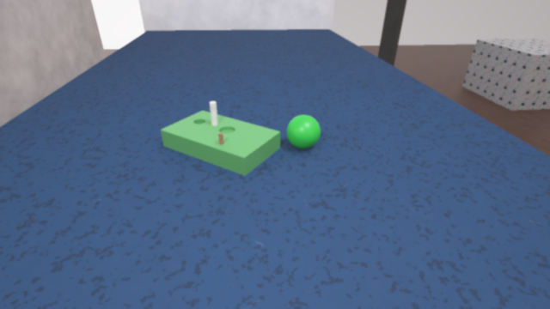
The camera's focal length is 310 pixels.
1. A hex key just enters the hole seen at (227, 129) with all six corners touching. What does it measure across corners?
2.1 centimeters.
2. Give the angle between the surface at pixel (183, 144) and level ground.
90°.
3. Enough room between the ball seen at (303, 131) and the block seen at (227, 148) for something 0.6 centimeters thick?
Yes.
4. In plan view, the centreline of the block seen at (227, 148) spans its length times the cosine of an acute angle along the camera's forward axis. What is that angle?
59°.
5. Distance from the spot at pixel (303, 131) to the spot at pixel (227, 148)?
9.5 centimeters.
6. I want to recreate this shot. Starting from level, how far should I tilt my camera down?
30°.
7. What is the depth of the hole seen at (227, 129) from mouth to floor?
0.5 centimeters.
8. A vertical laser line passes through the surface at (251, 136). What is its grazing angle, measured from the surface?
90°.
